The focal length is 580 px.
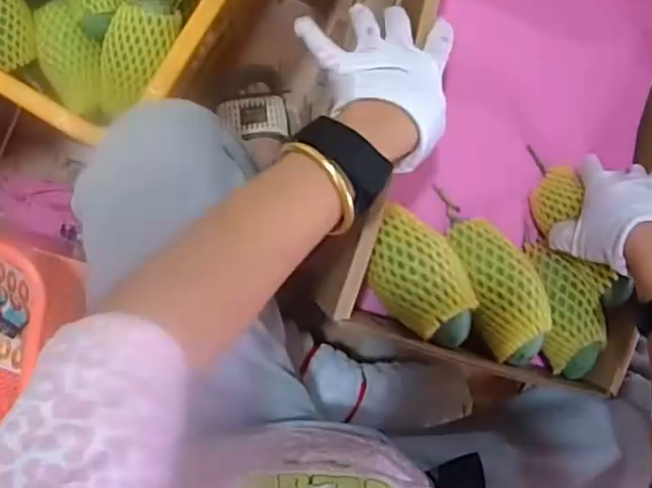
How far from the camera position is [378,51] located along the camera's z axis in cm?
38.6

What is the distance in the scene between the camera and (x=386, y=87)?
0.35 m

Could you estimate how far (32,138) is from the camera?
0.73 meters

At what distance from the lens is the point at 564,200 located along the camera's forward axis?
49.4 cm

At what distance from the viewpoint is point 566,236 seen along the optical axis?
477 mm

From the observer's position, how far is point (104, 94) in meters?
0.52

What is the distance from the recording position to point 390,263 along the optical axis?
1.480 feet
